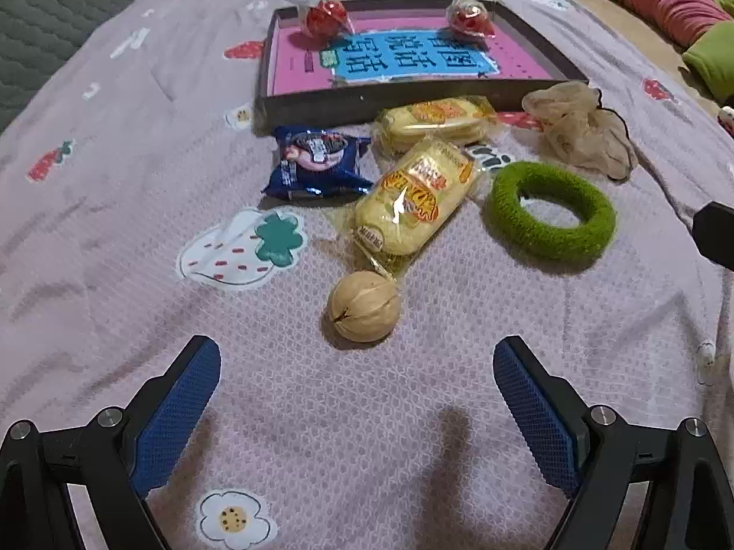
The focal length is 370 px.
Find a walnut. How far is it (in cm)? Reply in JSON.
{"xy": [364, 306], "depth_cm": 15.9}
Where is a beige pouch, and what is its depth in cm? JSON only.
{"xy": [581, 128], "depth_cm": 22.1}
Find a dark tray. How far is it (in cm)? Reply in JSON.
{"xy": [306, 107], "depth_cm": 27.2}
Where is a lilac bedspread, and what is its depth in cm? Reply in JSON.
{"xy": [70, 218], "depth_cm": 21.5}
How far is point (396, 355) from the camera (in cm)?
16.2
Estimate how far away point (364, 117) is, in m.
0.284
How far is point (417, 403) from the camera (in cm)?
14.5
